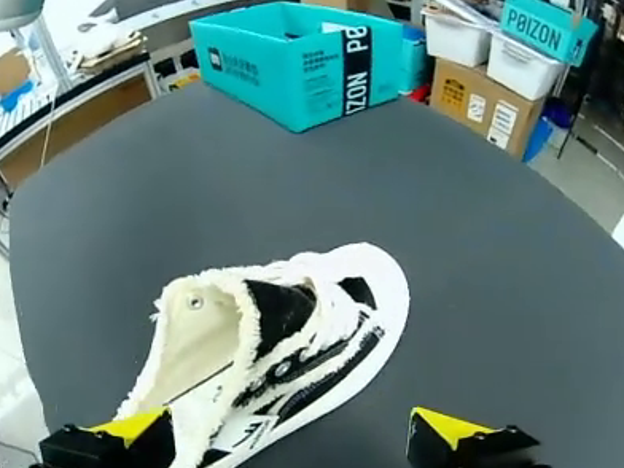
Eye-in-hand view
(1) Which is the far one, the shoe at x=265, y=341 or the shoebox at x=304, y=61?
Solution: shoebox
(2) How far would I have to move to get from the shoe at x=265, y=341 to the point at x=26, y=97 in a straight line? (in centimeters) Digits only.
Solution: 167.4
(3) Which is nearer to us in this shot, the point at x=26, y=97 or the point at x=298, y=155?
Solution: point at x=298, y=155
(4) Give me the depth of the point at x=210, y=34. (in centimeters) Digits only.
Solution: 50.5
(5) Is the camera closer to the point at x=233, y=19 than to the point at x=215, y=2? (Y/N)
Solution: Y.
